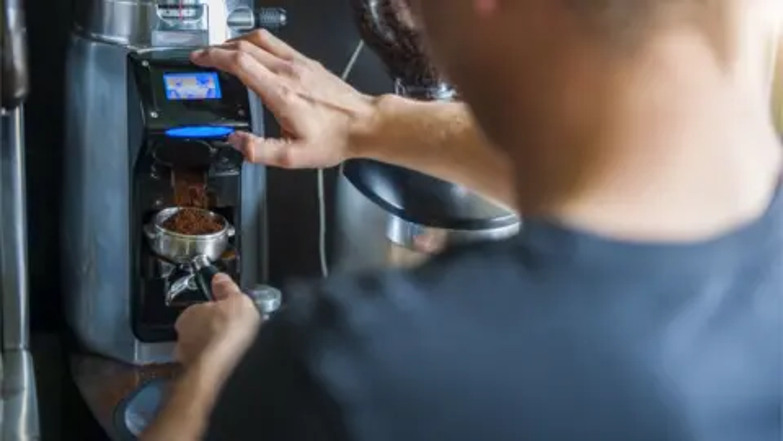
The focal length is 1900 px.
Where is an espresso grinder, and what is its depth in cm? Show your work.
Pixel: (180, 185)
Edge pixels: (173, 338), (186, 51)
Span in the image = √((186 - 173)² + (338 - 51)²) = 287 px
Physical span ≈ 25.0 cm
Depth = focal length × physical span / span in the image = 1900 × 25.0 / 287 = 165.5 cm
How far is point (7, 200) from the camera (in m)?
1.618
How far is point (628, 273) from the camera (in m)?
1.079
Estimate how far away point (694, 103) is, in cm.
108.3
